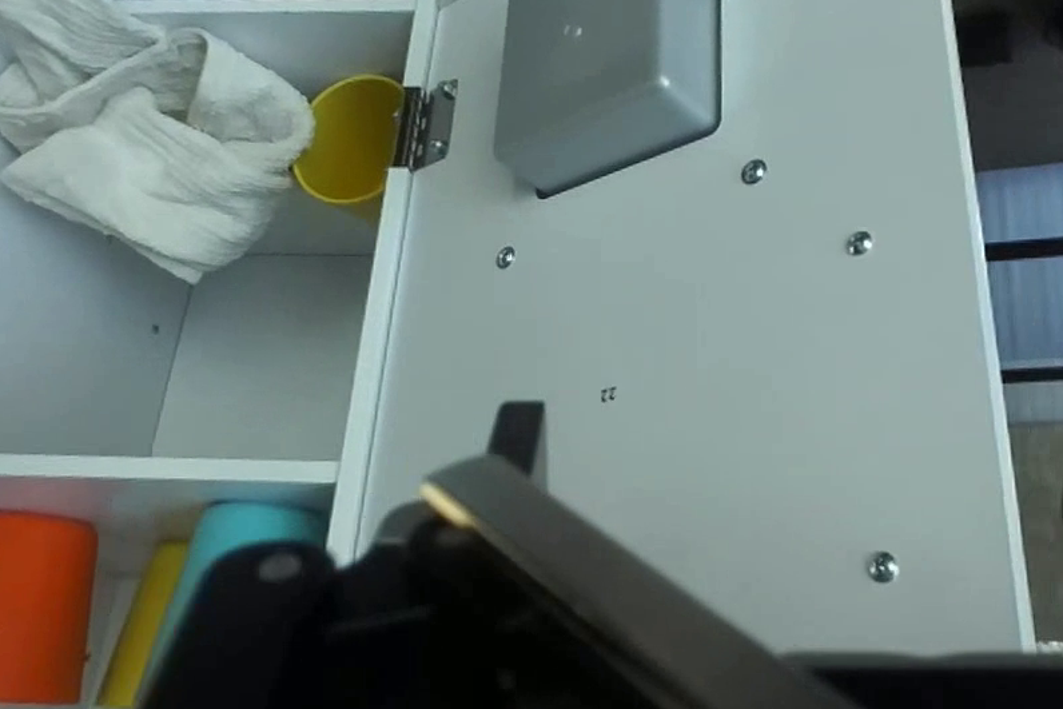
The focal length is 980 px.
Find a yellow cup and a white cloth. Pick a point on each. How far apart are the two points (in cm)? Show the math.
Yellow cup: pixel (339, 168), depth ≈ 54.4 cm
White cloth: pixel (156, 128), depth ≈ 53.2 cm
Gap in the image plane ≈ 9.8 cm
Depth gap = 54.4 - 53.2 = 1.2 cm
Distance = √(gap in the image plane² + depth gap²) = √(9.8² + 1.2²) = 9.9 cm
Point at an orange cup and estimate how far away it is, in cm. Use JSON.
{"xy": [2, 636], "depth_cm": 44.1}
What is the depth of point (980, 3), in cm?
207.7
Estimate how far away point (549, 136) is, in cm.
35.9
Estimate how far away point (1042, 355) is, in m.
2.47
